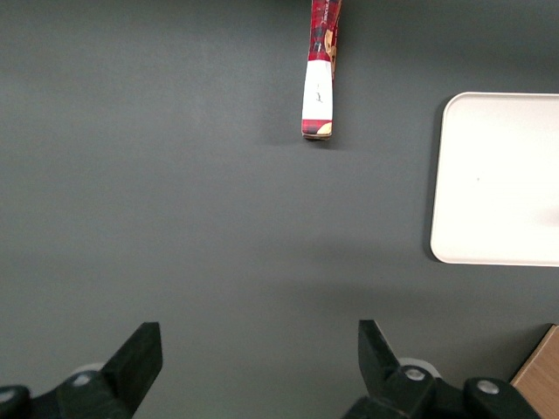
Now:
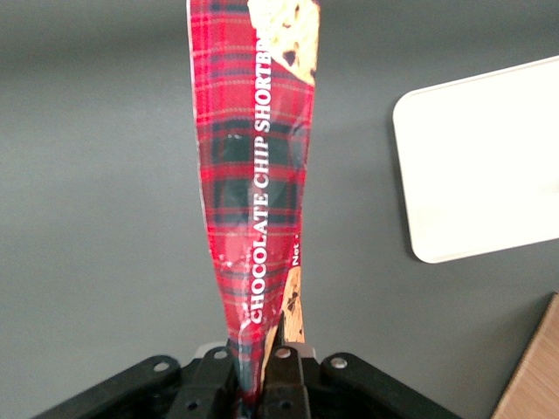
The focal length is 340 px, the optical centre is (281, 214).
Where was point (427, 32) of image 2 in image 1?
[489, 45]
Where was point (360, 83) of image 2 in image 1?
[419, 75]
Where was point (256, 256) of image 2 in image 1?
moved
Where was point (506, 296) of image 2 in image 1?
[507, 313]
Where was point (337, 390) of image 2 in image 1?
on the gripper
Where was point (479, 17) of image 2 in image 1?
[537, 43]
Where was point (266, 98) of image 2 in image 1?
out of view
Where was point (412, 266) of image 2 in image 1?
[428, 262]
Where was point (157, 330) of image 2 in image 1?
[160, 269]
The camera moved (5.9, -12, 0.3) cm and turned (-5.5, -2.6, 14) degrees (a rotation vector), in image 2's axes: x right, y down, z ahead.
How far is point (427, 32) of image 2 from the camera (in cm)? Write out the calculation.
In image 1: (489, 45)
Lens distortion: small
With the camera's turn undone = (489, 45) rotated by (5.5, 2.6, -14) degrees = (469, -56)
Shift in y = -56 - 32 = -88 px
Pixels from centre = -56 - 214 = -270 px
Depth = (focal length * move down - pixels from centre * move ahead) / shift = (340 * (-12) - (-270) * 0.3) / (-88) = (-4080 - (-81)) / (-88) = -3999 / (-88) = 45.4 cm
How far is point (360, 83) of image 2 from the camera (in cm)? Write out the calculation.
In image 1: (419, 75)
Lens distortion: small
With the camera's turn undone = (419, 75) rotated by (5.5, 2.6, -14) degrees = (400, -1)
Shift in y = -1 - 83 = -84 px
Pixels from centre = -1 - 214 = -215 px
Depth = (focal length * move down - pixels from centre * move ahead) / shift = (340 * (-12) - (-215) * 0.3) / (-84) = (-4080 - (-64.5)) / (-84) = -4015.5 / (-84) = 47.8 cm
